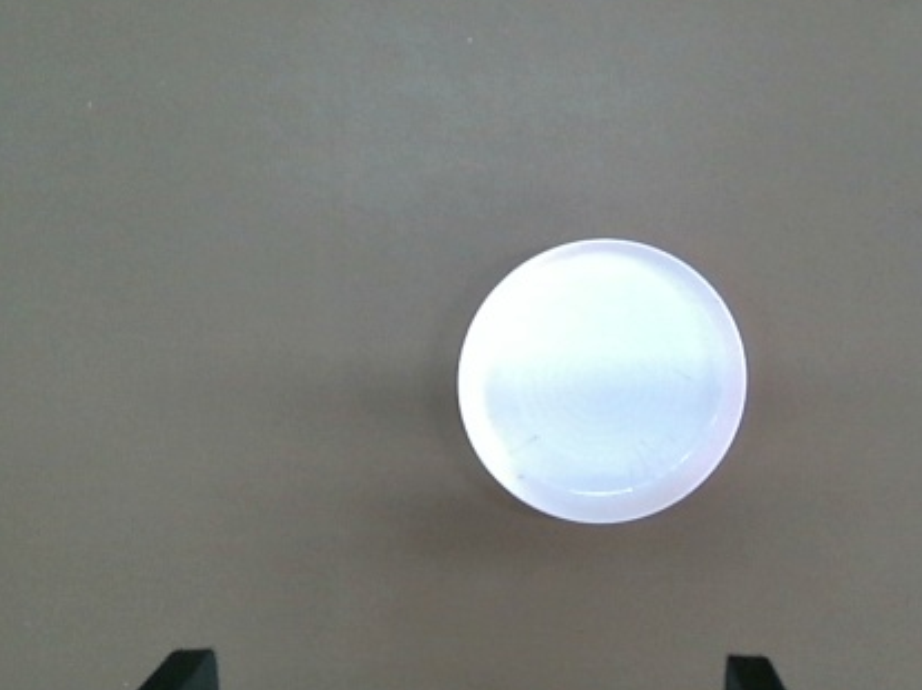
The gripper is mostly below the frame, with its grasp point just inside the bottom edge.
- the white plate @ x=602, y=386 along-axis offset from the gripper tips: 0.407 m
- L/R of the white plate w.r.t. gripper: right
